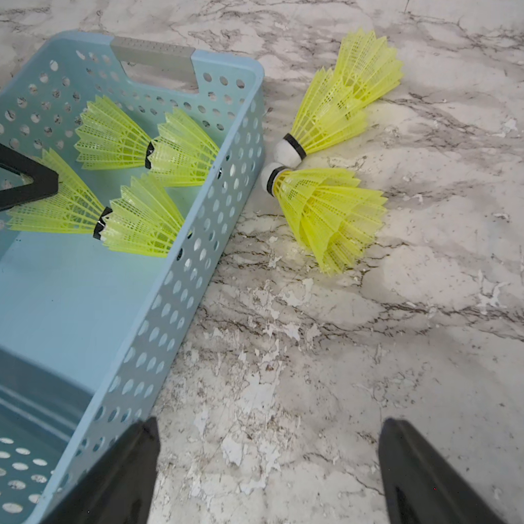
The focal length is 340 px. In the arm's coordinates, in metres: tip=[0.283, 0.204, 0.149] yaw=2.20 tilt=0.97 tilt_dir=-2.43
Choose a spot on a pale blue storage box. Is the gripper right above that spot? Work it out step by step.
Pale blue storage box: pixel (18, 335)
Spot straight below the gripper: (286, 448)
Offset right in the picture ≈ -0.209 m
Offset up in the picture ≈ 0.073 m
Picture right, in the arm's axes = (cos(yaw), sin(yaw)) = (cos(2.20), sin(2.20)) = (-0.589, 0.808)
Picture up, in the arm's axes = (-sin(yaw), cos(yaw)) = (-0.808, -0.589)
Move = offset right × picture right + offset up × picture up = -0.209 × (-0.589, 0.808) + 0.073 × (-0.808, -0.589) = (0.064, -0.212) m
Target = tip + move = (0.283, 0.204) + (0.064, -0.212) = (0.347, -0.008) m
Distance to move = √(0.064² + (-0.212)²) = 0.221 m
Lined up (within 0.02 m)? 0.221 ≥ 0.02, so no
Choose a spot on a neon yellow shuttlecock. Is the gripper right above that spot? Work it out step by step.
Neon yellow shuttlecock: pixel (143, 220)
Spot straight below the gripper: (286, 448)
Offset right in the picture ≈ -0.099 m
Offset up in the picture ≈ 0.138 m
Picture right, in the arm's axes = (cos(yaw), sin(yaw)) = (cos(2.20), sin(2.20)) = (-0.589, 0.808)
Picture up, in the arm's axes = (-sin(yaw), cos(yaw)) = (-0.808, -0.589)
Move = offset right × picture right + offset up × picture up = -0.099 × (-0.589, 0.808) + 0.138 × (-0.808, -0.589) = (-0.053, -0.161) m
Target = tip + move = (0.283, 0.204) + (-0.053, -0.161) = (0.230, 0.043) m
Distance to move = √((-0.053)² + (-0.161)²) = 0.169 m
Lined up (within 0.02 m)? 0.169 ≥ 0.02, so no
